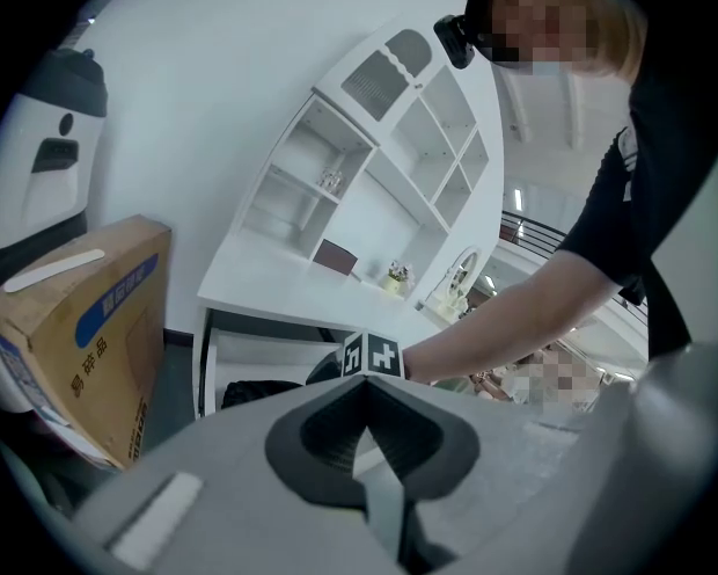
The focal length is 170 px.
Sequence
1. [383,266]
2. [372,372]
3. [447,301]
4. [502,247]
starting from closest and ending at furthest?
[372,372], [383,266], [447,301], [502,247]

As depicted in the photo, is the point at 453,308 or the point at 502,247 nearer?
the point at 453,308

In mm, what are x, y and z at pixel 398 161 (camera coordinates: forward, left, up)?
(807, -210, 673)

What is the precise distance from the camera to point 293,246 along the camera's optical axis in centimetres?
67.8

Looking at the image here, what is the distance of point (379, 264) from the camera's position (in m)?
1.096

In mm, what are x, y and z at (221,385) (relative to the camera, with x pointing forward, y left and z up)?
(265, 269, -190)

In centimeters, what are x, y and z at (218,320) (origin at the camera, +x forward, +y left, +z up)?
(38.5, 36.8, -8.6)

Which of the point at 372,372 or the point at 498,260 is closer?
the point at 372,372

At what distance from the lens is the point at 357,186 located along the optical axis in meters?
0.779

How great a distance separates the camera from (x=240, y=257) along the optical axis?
13.93 inches

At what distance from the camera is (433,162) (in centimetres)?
78.9

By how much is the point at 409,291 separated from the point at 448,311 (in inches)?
39.22

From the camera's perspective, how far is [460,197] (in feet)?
3.054

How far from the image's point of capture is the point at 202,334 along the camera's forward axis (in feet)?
0.768

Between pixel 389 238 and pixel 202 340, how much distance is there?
39.28 inches

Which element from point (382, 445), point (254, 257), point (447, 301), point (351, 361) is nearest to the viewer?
point (382, 445)

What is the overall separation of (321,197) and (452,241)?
1239mm

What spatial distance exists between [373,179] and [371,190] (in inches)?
2.36

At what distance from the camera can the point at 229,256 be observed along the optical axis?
0.330 m

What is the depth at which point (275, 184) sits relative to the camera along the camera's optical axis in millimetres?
614

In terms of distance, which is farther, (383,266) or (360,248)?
(383,266)

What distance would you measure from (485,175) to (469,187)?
0.767m

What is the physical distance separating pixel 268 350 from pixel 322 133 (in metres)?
0.786
